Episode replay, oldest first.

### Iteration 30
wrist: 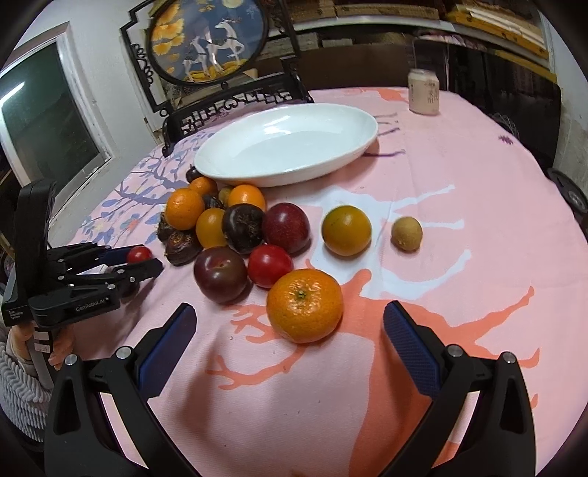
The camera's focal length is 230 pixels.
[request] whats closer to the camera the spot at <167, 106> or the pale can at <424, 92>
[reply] The nearer one is the pale can at <424, 92>.
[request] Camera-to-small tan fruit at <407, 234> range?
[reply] It's about 5.7 inches away.
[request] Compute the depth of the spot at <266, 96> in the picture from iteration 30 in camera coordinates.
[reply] Approximately 19.2 inches.

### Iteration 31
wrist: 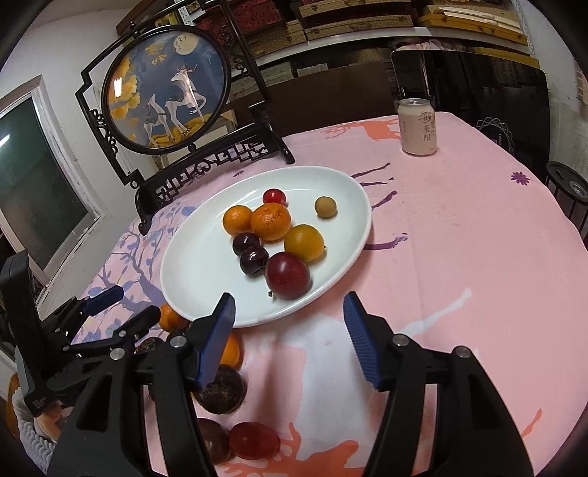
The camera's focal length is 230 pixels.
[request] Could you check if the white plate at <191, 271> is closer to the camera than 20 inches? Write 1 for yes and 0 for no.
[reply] 1
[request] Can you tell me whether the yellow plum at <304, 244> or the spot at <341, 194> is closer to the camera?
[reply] Pretty sure it's the yellow plum at <304, 244>.
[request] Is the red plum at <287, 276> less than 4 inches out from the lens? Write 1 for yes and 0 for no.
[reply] 0

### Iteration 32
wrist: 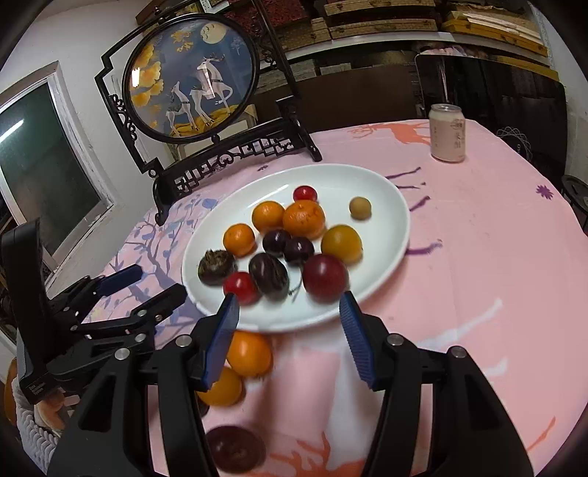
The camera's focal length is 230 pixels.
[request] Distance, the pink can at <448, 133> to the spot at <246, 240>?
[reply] Estimated: 13.0 inches.
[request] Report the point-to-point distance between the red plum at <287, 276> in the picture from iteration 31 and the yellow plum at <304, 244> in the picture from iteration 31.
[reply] Best guess: 1.5 inches.

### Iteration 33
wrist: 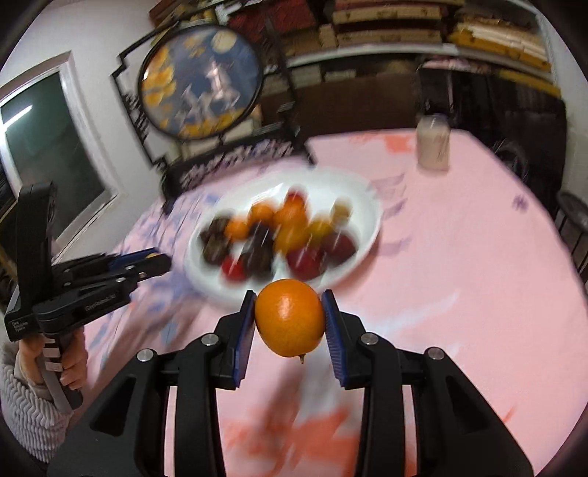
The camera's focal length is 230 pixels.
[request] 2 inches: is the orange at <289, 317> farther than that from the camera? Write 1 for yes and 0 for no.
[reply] 1
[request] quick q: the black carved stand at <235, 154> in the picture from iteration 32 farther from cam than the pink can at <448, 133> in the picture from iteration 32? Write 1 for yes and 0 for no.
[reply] 1
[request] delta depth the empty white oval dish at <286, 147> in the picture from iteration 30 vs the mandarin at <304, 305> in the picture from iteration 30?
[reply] 7.5 inches more distance.
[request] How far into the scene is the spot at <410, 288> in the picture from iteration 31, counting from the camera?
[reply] Close to 6.5 inches.
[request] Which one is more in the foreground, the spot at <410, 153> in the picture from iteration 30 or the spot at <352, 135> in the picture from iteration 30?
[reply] The closer one is the spot at <410, 153> in the picture from iteration 30.
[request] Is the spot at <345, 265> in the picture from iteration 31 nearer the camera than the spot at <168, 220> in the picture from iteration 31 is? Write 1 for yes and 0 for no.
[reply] 1
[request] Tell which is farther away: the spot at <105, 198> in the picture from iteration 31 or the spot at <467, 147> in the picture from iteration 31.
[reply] The farther one is the spot at <105, 198> in the picture from iteration 31.
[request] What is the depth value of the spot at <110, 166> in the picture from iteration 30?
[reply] I'd estimate 38.4 inches.
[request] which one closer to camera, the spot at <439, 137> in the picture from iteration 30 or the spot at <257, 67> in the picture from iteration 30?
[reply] That would be the spot at <439, 137> in the picture from iteration 30.
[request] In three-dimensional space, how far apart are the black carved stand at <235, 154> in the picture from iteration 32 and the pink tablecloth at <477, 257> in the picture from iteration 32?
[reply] About 18.8 inches.
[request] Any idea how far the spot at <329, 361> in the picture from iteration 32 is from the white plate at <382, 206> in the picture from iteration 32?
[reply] ~6.7 inches
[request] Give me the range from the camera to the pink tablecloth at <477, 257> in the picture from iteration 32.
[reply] Approximately 6.2 inches.
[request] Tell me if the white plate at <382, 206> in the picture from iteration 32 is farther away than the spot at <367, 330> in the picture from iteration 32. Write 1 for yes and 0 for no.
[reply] 1
